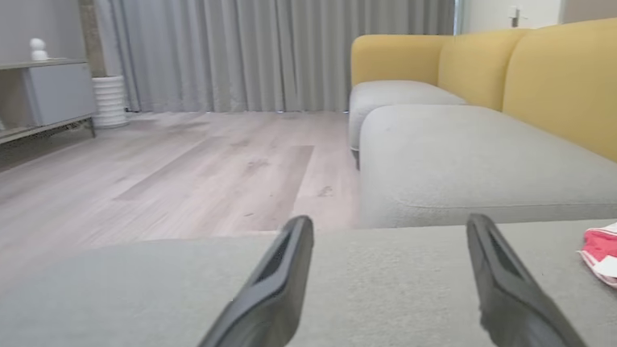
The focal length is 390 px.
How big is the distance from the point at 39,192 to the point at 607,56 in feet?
7.085

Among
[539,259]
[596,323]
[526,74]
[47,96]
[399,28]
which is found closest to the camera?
[596,323]

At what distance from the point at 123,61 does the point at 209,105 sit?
0.784 meters

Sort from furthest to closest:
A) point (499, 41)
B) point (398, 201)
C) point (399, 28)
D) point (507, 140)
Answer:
1. point (399, 28)
2. point (499, 41)
3. point (507, 140)
4. point (398, 201)

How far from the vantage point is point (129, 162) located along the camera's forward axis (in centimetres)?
227.0

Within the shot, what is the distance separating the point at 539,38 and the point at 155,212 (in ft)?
5.096

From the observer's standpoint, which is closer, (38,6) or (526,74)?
(526,74)

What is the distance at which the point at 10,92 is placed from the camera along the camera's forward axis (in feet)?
7.830

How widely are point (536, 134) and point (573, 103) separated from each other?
6.60 inches

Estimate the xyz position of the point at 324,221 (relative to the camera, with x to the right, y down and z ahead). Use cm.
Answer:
(5.7, 17.2, 140.3)

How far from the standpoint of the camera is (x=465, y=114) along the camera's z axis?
1.323 m

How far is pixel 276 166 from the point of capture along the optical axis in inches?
82.70

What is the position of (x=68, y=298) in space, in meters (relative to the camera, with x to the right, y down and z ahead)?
(-0.205, 0.109, 0.375)

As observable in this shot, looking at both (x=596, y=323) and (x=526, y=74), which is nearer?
(x=596, y=323)

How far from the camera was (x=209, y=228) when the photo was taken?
1418mm

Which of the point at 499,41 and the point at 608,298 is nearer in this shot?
the point at 608,298

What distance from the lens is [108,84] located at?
10.287 feet

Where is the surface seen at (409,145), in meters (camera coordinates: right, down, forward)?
(0.242, -0.069, 0.927)

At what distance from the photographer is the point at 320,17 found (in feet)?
11.752

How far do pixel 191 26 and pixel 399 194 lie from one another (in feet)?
11.444

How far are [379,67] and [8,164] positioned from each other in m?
2.248

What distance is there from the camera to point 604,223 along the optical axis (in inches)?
18.53

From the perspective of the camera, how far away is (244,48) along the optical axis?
371.2 cm
